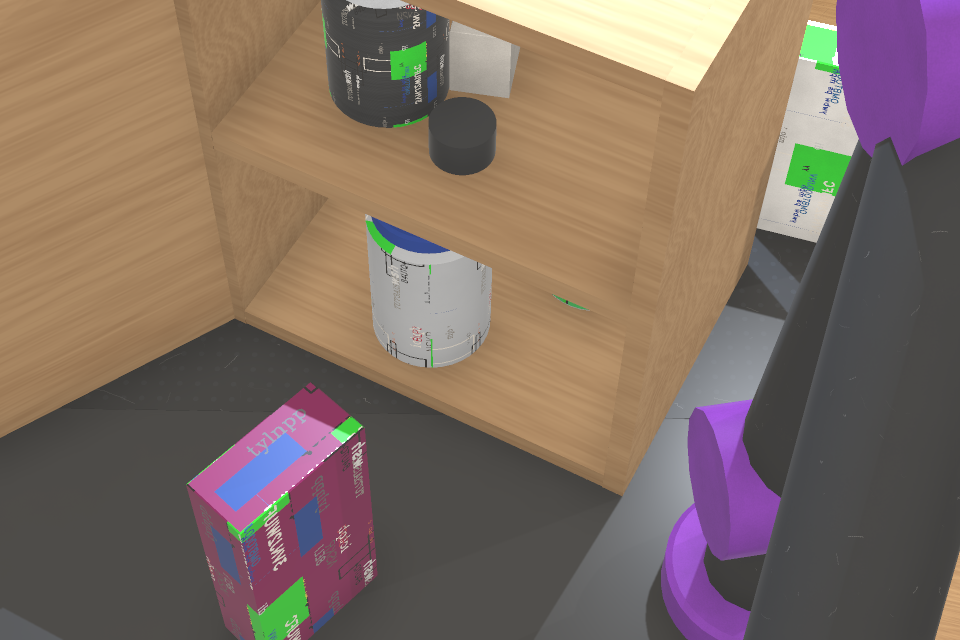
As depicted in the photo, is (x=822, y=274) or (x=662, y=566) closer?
(x=822, y=274)

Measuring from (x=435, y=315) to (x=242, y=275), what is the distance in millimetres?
147

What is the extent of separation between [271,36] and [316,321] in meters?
0.219

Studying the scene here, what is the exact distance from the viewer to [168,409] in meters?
1.110

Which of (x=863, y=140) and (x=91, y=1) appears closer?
(x=863, y=140)

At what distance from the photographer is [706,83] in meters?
0.774

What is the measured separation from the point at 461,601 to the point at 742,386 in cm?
25.3

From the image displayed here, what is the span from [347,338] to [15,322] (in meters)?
0.228

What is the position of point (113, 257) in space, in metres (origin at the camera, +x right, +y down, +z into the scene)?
(-0.231, -0.039, 1.026)

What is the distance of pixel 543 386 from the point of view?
1.107 m

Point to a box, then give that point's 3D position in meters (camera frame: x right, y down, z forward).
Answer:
(288, 520), at (-0.104, 0.109, 0.888)

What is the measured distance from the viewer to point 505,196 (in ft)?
3.150

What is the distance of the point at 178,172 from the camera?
1003 mm

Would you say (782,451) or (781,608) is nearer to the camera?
(781,608)

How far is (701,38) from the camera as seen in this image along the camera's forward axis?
2.542ft

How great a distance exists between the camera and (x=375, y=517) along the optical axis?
1066 mm

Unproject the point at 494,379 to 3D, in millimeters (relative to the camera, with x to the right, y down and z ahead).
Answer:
(10, 41, 1110)

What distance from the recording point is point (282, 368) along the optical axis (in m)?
1.131
